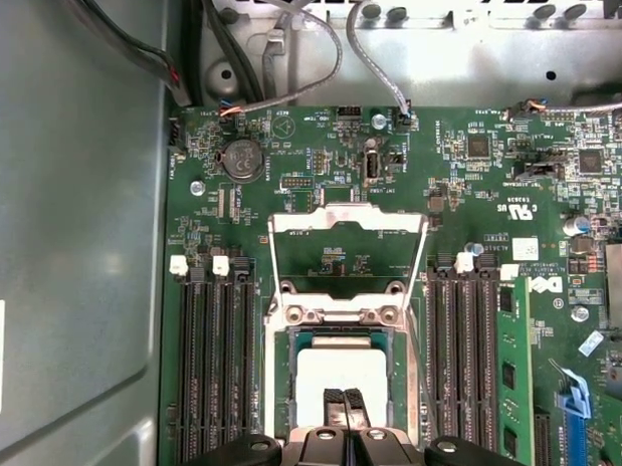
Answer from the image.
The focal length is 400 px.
The cpu cover at [347, 214] is how far from the round coin battery at [243, 160]? No need to be exact.
Answer:
3 in
Is the distance from the camera to the cpu cover at [347, 214] smaller than the distance from the camera to the spot at [10, 161]? Write 1 for yes and 0 for no.
Answer:
0
How far away does the spot at [550, 177] sit from the point where this was shot? No need to be exact.
Answer:
8 in
Which has the larger distance to the camera, the round coin battery at [243, 160] or the spot at [68, 11]?
Answer:
the round coin battery at [243, 160]
Which one is closer to the lens, the spot at [200, 335] or the spot at [73, 35], in this image?
Answer:
the spot at [73, 35]
What's the camera's distance to the spot at [511, 404]? No need to be exact.
Answer:
7 in
